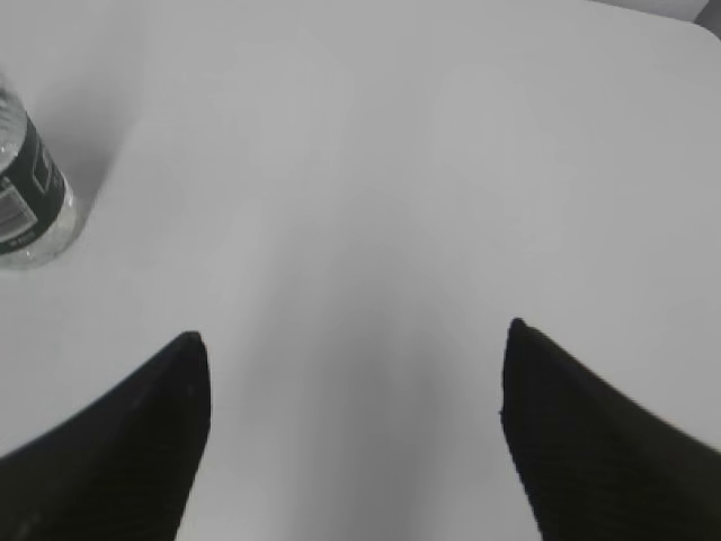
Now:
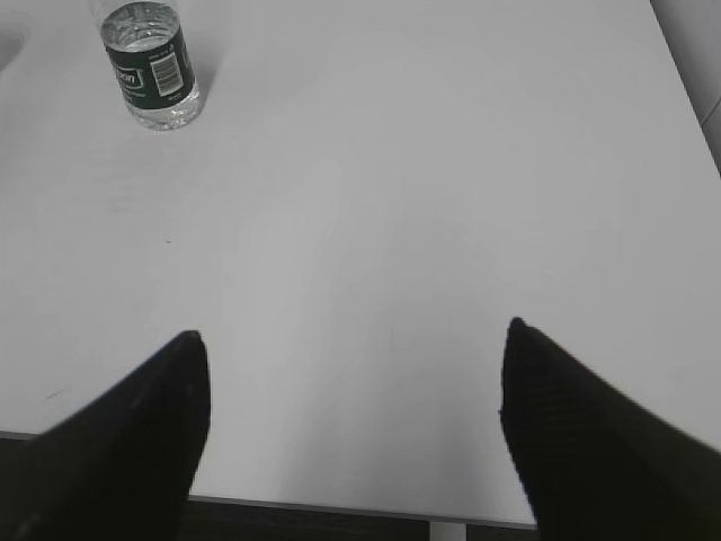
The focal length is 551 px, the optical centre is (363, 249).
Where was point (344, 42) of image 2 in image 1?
[316, 116]
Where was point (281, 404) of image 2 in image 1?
out of view
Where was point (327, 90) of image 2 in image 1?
[283, 207]
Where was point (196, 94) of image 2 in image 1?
[67, 217]
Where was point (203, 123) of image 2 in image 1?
[79, 259]
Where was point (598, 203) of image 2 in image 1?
hidden
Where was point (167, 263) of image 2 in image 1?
out of view
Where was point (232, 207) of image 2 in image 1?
hidden
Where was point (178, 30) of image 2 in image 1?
[21, 148]
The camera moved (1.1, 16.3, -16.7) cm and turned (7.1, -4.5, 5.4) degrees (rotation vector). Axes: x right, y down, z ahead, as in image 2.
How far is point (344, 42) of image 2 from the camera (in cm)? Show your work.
Same point in image 1: (316, 116)
Lens distortion: small
Corrected for the turn = (316, 116) rotated by (-7.1, 4.5, -5.4) degrees = (351, 190)
Parallax in y = 190 − 42 = 148 px
Pixels from centre = 190 − 249 = -59 px
Depth = (focal length × move down − pixels from centre × move ahead) / parallax = (551 × 16.3 − (-59) × (-16.7)) / 148 = (8981.3 − 985.3) / 148 = 7996 / 148 = 54.0 cm
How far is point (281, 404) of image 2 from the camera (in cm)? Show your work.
Same point in image 1: out of view, so can't triangulate
Depth by eye ≈ 33.3 cm
